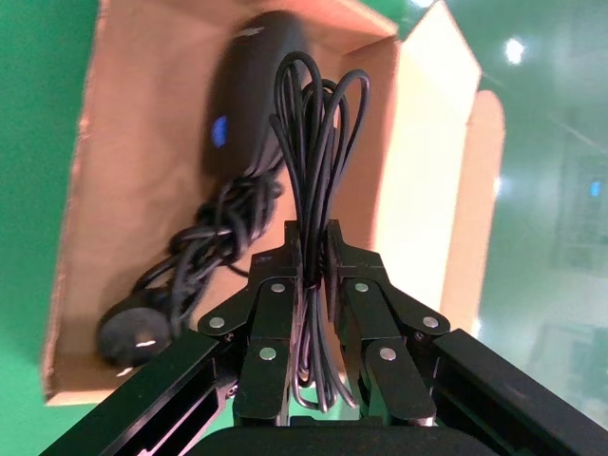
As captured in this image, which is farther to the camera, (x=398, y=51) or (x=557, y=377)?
(x=557, y=377)

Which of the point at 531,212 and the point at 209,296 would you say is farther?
the point at 531,212

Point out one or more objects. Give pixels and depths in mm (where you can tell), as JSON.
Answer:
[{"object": "power cord", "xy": [316, 123]}, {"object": "black mouse", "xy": [249, 91], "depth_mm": 243}]

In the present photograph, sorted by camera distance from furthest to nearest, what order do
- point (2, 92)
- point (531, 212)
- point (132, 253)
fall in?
point (531, 212) > point (132, 253) > point (2, 92)

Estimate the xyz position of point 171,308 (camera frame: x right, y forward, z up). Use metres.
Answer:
(-0.074, 0.228, -0.045)

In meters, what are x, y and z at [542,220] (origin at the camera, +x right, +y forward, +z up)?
(0.313, 0.554, 0.009)

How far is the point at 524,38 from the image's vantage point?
1.617 ft

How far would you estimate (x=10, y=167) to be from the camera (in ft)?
0.65

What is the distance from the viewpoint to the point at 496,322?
0.49 metres

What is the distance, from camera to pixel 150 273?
0.787 ft

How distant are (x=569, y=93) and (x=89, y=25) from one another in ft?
1.98

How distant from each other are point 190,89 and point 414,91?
0.557 feet

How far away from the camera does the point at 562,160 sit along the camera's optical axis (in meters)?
0.58

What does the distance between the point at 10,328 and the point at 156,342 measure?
7.2cm

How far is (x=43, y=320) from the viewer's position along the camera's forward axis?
0.690ft

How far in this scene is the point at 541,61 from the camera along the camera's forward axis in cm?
52.3

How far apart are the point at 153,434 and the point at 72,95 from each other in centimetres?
19.9

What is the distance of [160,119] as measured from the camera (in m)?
0.24
